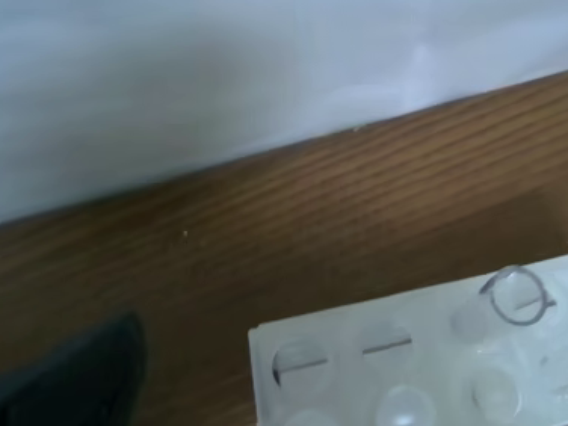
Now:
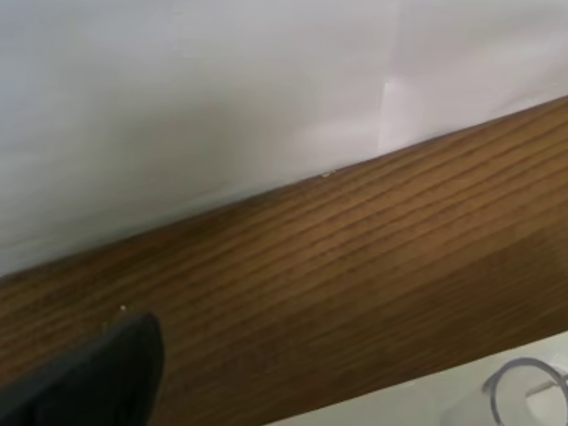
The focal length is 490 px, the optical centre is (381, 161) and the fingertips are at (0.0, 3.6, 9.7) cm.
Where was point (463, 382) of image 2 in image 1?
[467, 290]
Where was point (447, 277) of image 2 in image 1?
[457, 221]
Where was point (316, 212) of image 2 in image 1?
[347, 161]
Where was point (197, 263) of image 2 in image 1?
[245, 199]
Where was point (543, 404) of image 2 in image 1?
[529, 309]
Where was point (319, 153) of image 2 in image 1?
[350, 111]
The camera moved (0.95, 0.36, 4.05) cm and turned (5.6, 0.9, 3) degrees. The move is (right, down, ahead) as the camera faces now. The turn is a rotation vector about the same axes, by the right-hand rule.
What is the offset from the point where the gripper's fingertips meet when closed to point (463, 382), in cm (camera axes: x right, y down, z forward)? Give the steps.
Same point in image 1: (467, 290)
Lens distortion: small
Corrected for the turn = (467, 290) rotated by (-5.6, -0.9, -3) degrees = (470, 338)
Parallax in y = 338 - 382 = -44 px
Pixels from centre = 338 - 161 = 177 px
Depth = (focal length · move down - pixels from centre · move ahead) / parallax = (490 · 0.36 - 177 · 4.05) / (-44) = (176.4 - 716.85) / (-44) = -540.45 / (-44) = 12.3 cm
Right of the camera = (x - centre x) · depth / focal length = (463 - 381) · 12.3 / 490 = 2.1 cm
Down from the camera = (y - centre y) · depth / focal length = (382 - 161) · 12.3 / 490 = 5.5 cm
Offset = (right, down, depth) - fingertips = (2.1, 5.5, 12.3) - (0.0, 3.6, 9.7) = (2.1, 1.9, 2.6) cm
Between the fingers? no
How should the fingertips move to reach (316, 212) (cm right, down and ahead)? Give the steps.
Same point in image 1: (347, 161)
Lens distortion: small
Corrected for the turn = (347, 161) rotated by (-5.6, -0.9, -3) degrees = (340, 211)
Parallax in x = 340 - 316 = 24 px
Pixels from centre = 340 - 381 = -41 px
Depth = (focal length · move right - pixels from centre · move ahead) / parallax = (490 · 0.95 - (-41) · 4.05) / 24 = (465.5 - (-166.05)) / 24 = 631.55 / 24 = 26.3 cm
Right of the camera = (x - centre x) · depth / focal length = (316 - 381) · 26.3 / 490 = -3.5 cm
Down from the camera = (y - centre y) · depth / focal length = (212 - 161) · 26.3 / 490 = 2.7 cm
Offset = (right, down, depth) - fingertips = (-3.5, 2.7, 26.3) - (0.0, 3.6, 9.7) = (-3.5, -0.9, 16.6) cm
Between the fingers? no
